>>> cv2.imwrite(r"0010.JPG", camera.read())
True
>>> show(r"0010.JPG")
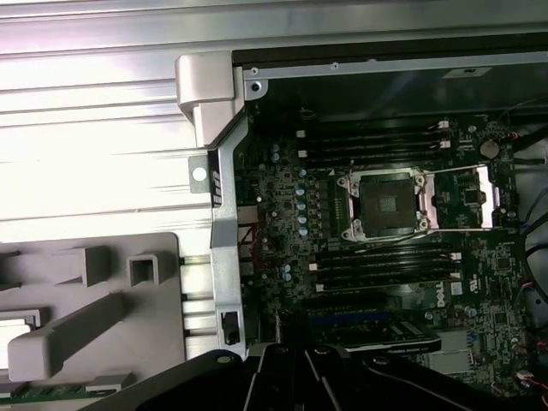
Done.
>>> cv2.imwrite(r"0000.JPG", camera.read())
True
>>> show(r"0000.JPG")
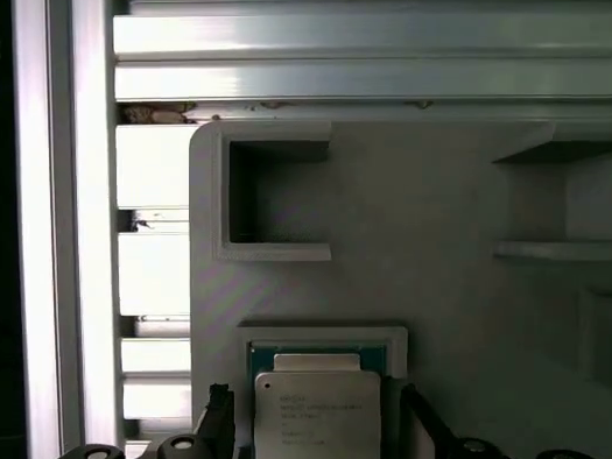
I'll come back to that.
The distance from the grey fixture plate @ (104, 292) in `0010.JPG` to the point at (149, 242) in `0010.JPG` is 7.3 centimetres.
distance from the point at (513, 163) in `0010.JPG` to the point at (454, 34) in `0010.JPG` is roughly 15.6 centimetres
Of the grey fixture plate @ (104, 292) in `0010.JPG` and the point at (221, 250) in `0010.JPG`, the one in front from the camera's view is the point at (221, 250) in `0010.JPG`.
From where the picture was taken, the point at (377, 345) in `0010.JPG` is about 28.6 centimetres away.
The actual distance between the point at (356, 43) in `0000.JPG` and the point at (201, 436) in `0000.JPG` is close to 14.2 centimetres.
